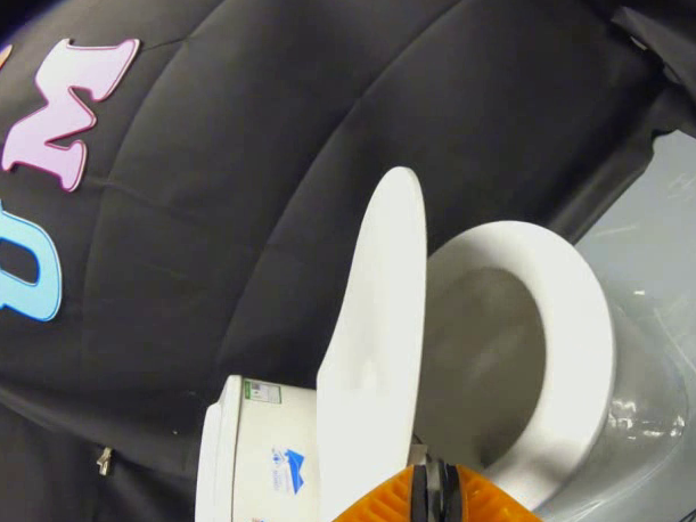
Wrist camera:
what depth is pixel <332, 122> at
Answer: approx. 64.4 cm
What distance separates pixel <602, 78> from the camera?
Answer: approx. 63.8 cm
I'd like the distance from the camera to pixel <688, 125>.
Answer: approx. 66.3 cm
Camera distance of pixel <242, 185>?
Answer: approx. 67.3 cm
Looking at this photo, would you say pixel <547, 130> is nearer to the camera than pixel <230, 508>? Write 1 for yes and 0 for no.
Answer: 0
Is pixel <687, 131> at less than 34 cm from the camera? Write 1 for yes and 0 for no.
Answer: 0
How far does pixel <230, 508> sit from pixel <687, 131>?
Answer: approx. 147.5 cm
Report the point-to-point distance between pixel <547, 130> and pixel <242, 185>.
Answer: approx. 66.9 cm
